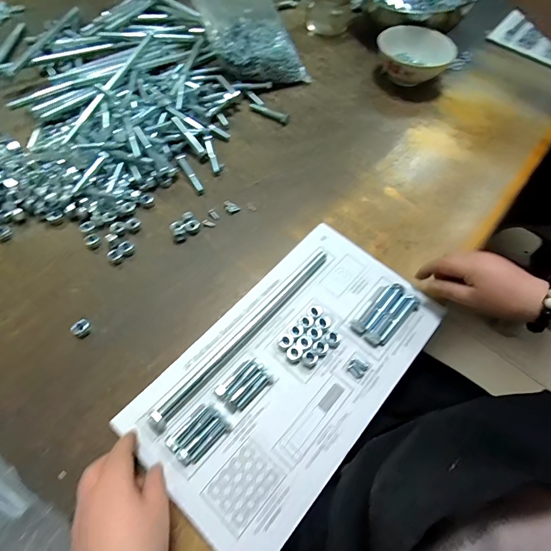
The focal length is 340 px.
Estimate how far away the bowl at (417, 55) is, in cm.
61.7
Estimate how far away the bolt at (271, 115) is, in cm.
56.4
